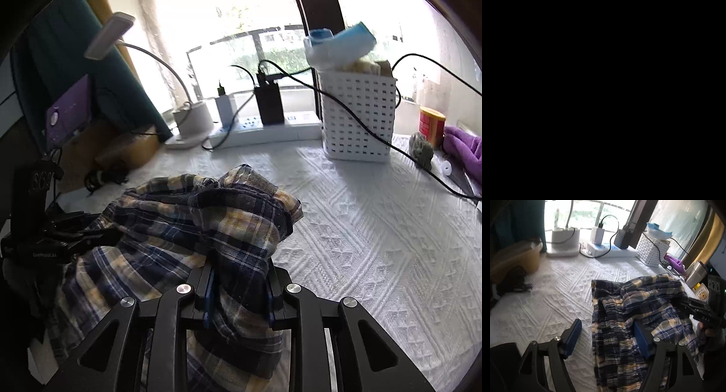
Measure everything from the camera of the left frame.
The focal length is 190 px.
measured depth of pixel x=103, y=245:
137 mm
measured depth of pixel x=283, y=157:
241 mm
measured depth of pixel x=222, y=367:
77 mm
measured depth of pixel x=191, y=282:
84 mm
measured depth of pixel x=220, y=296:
88 mm
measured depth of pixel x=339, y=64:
130 mm
